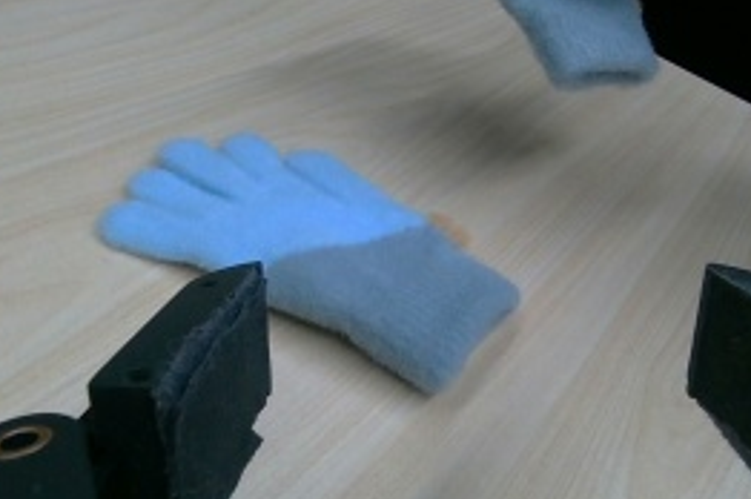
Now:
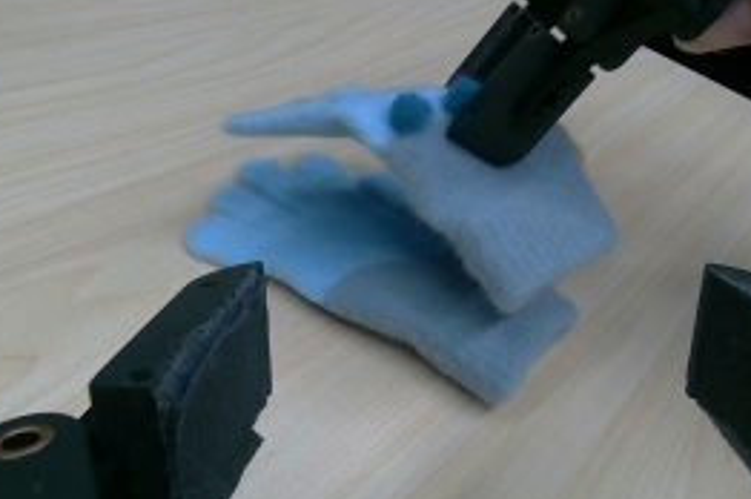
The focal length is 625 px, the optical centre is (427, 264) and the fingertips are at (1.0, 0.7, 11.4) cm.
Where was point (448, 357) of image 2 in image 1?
[383, 345]
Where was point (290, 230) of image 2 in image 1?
[218, 216]
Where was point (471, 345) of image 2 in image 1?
[407, 332]
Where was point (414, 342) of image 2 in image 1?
[347, 331]
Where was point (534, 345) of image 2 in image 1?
[473, 330]
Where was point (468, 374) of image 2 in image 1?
[405, 362]
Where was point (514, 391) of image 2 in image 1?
[453, 379]
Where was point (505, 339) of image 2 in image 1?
[443, 325]
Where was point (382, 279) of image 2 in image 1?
[314, 266]
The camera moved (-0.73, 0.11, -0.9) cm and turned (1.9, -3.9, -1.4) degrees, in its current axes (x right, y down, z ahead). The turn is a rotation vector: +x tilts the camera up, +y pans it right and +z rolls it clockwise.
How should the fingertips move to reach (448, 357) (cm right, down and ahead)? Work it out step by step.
In image 1: (383, 345)
Lens distortion: small
Corrected for the turn = (383, 345) rotated by (-1.9, 3.9, 1.4) degrees = (423, 365)
Parallax in x = 423 - 448 = -25 px
Pixels from centre = 423 - 427 = -4 px
Depth = (focal length × move right - pixels from centre × move ahead) / parallax = (625 × (-0.73) - (-4) × (-0.9)) / (-25) = (-456.25 - 3.6) / (-25) = -459.85 / (-25) = 18.4 cm
Right of the camera = (x - centre x) × depth / focal length = (448 - 427) × 18.4 / 625 = 0.6 cm
Down from the camera = (y - centre y) × depth / focal length = (357 - 264) × 18.4 / 625 = 2.7 cm
From the fingertips = (right, down, depth) - fingertips = (0.6, 2.7, 18.4) - (1.0, 0.7, 11.4) = (-0.4, 2.0, 7.0) cm
Between the fingers? no
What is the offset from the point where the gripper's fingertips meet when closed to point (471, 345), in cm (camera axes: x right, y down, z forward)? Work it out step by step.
In image 1: (407, 332)
Lens distortion: small
Corrected for the turn = (407, 332) rotated by (-1.9, 3.9, 1.4) degrees = (448, 353)
Parallax in x = 448 - 471 = -23 px
Pixels from centre = 448 - 427 = 21 px
Depth = (focal length × move right - pixels from centre × move ahead) / parallax = (625 × (-0.73) - 21 × (-0.9)) / (-23) = (-456.25 - (-18.9)) / (-23) = -437.35 / (-23) = 19.0 cm
Right of the camera = (x - centre x) × depth / focal length = (471 - 427) × 19.0 / 625 = 1.3 cm
Down from the camera = (y - centre y) × depth / focal length = (345 - 264) × 19.0 / 625 = 2.5 cm
From the fingertips = (right, down, depth) - fingertips = (1.3, 2.5, 19.0) - (1.0, 0.7, 11.4) = (0.3, 1.8, 7.6) cm
Between the fingers? no
